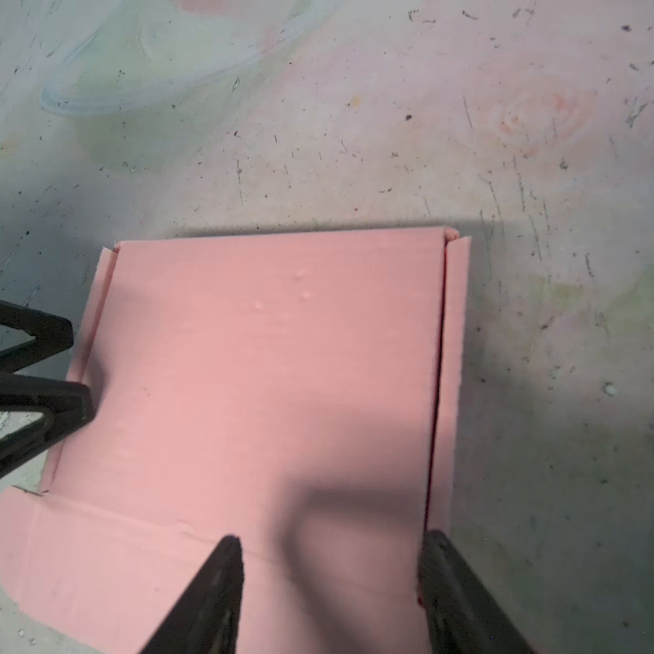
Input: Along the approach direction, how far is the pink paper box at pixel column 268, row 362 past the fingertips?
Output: 47 millimetres
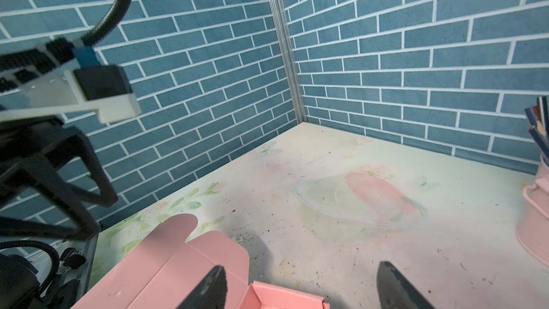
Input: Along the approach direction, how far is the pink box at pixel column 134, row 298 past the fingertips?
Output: 74 millimetres
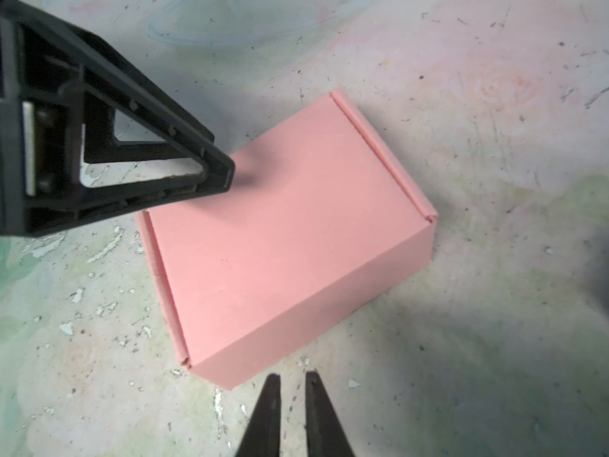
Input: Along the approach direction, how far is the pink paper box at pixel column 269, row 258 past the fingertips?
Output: 60 millimetres
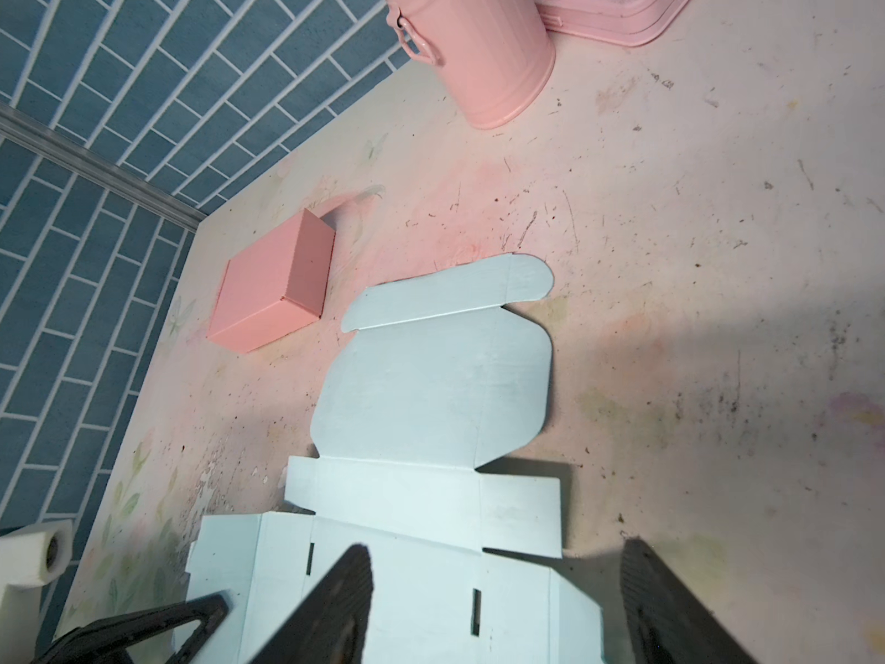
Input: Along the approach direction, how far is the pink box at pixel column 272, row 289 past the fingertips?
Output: 296 millimetres
